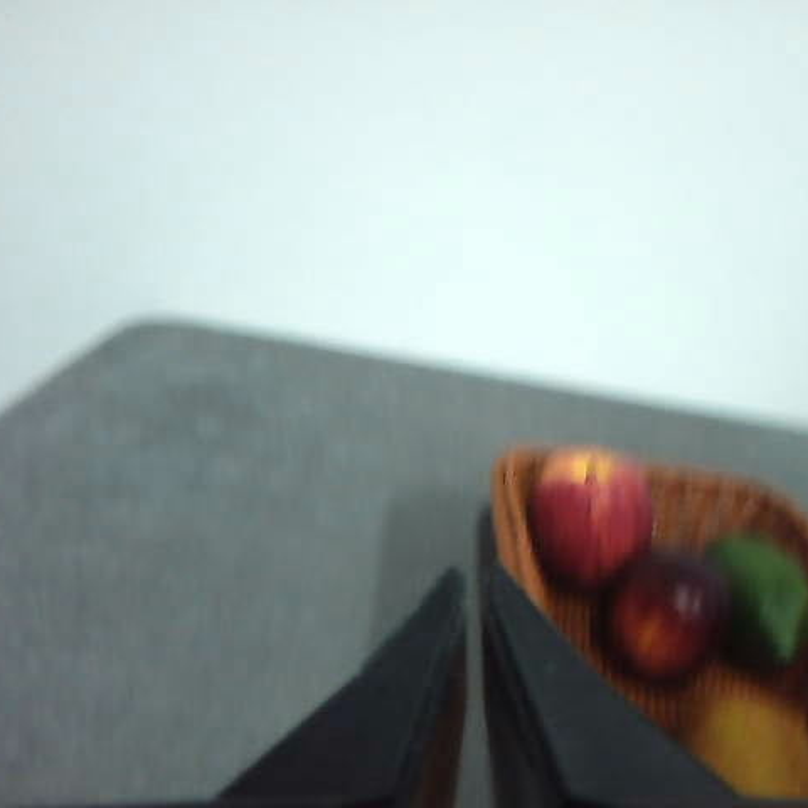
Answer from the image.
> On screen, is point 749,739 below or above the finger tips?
below
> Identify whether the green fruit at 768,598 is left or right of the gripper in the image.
right
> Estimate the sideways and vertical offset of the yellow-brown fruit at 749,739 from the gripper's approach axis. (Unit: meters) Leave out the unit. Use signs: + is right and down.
0.103, 0.151
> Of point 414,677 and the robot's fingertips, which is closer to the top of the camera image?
the robot's fingertips
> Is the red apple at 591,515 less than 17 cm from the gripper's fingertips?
no
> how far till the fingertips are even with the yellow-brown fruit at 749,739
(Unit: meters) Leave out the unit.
0.125
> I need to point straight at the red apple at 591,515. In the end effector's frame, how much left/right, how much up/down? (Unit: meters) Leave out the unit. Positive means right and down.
0.061, 0.128
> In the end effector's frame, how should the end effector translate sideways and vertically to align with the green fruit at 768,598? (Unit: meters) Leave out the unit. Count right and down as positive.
0.147, 0.156
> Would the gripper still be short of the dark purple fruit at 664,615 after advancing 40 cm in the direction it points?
no
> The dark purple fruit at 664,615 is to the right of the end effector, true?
yes
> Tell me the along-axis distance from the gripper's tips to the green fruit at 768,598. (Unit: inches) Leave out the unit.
8.8
